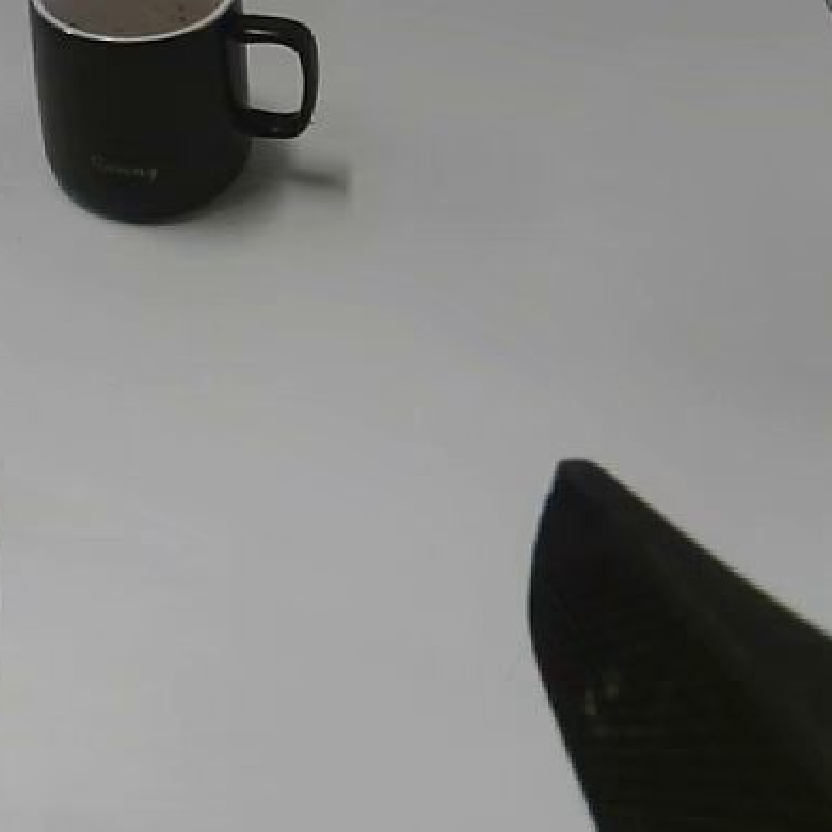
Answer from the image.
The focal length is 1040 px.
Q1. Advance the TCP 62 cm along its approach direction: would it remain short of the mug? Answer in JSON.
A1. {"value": false}

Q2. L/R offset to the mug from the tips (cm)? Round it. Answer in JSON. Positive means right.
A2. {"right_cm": -3}

